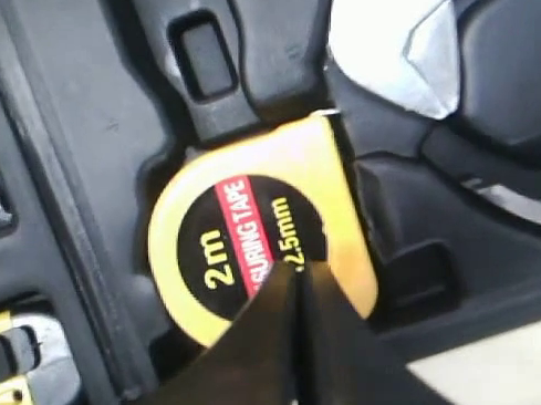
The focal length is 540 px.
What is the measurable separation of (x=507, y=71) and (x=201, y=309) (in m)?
0.103

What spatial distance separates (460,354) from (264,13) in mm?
127

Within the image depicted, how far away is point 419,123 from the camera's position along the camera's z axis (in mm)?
151

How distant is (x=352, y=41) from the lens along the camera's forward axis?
0.141m

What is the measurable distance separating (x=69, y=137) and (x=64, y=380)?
0.248 ft

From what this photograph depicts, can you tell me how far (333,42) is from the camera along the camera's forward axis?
14.1 cm

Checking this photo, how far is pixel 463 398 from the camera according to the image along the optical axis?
18.8 centimetres

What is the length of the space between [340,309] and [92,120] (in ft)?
0.292

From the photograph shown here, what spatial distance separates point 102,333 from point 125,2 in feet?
0.308

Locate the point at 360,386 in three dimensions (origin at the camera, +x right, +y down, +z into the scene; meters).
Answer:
(0.011, 0.023, 0.071)

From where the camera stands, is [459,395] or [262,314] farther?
[459,395]

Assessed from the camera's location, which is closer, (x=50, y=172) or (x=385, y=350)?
(x=385, y=350)

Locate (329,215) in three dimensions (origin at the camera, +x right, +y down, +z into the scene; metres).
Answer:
(0.015, 0.003, 0.144)

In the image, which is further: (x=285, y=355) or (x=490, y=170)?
(x=490, y=170)

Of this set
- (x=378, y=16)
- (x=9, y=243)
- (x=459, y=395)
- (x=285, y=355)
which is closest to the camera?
(x=285, y=355)

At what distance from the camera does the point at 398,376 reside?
7.5 cm

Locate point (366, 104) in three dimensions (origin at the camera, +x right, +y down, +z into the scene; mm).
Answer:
(27, -27, 151)

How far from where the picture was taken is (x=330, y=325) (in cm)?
8.9

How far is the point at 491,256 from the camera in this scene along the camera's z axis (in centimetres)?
14.5

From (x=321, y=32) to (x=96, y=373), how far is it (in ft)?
0.370

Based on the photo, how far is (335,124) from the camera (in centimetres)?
15.4

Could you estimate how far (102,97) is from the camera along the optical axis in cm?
14.6

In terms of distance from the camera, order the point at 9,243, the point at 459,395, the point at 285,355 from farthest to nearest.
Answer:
the point at 459,395
the point at 9,243
the point at 285,355
